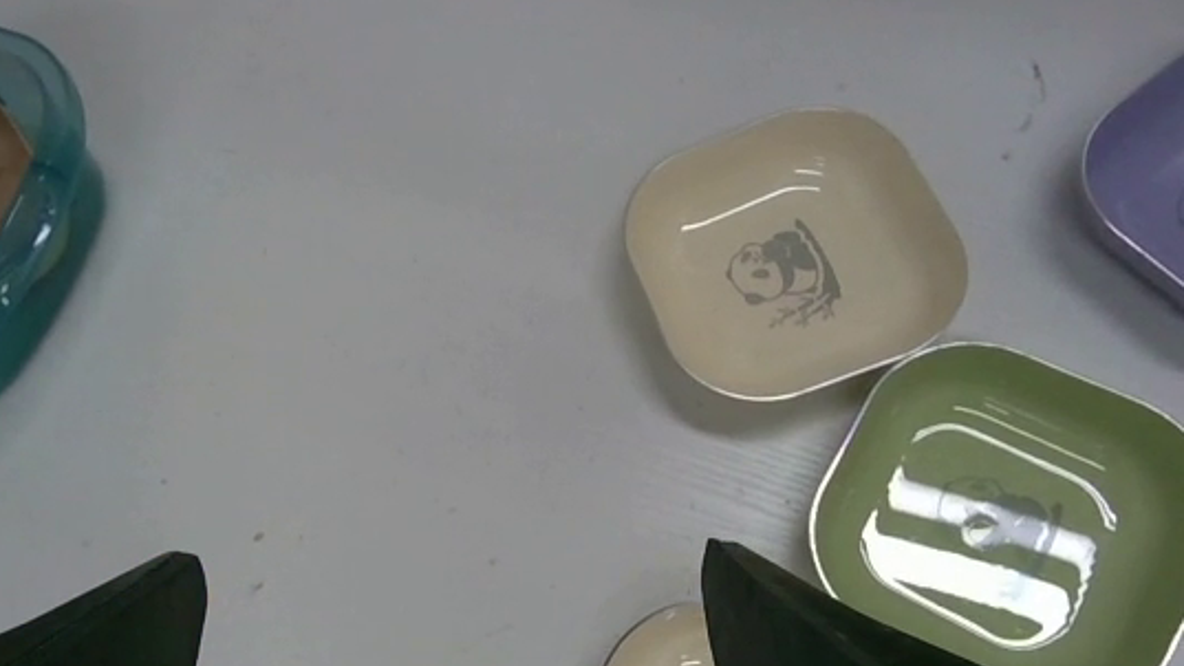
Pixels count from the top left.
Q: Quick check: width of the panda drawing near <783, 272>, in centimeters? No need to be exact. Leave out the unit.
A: 5
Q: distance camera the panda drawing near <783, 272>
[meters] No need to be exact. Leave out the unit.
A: 0.45
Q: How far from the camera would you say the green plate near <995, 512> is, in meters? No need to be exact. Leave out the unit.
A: 0.39
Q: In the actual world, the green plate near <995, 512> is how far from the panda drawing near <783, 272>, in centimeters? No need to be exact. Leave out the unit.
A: 15
